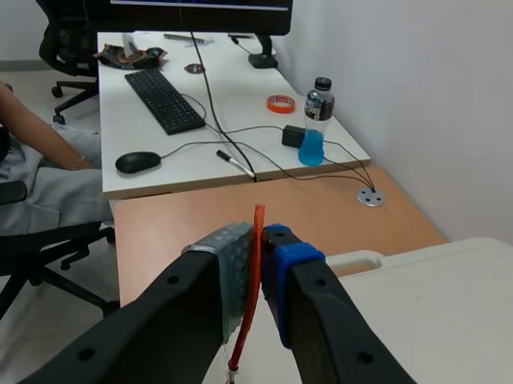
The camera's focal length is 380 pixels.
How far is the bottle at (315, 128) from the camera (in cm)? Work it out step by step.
True span ≈ 22.4 cm
Opposite edges: (309, 165), (325, 77)
Span in the image = √((325 − 309)² + (165 − 77)²) = 89 px
Depth = focal length × true span / span in the image = 380 × 22.4 / 89 = 95.6 cm
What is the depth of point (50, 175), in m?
0.998
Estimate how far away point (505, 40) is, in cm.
63.0
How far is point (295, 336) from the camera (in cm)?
9.7
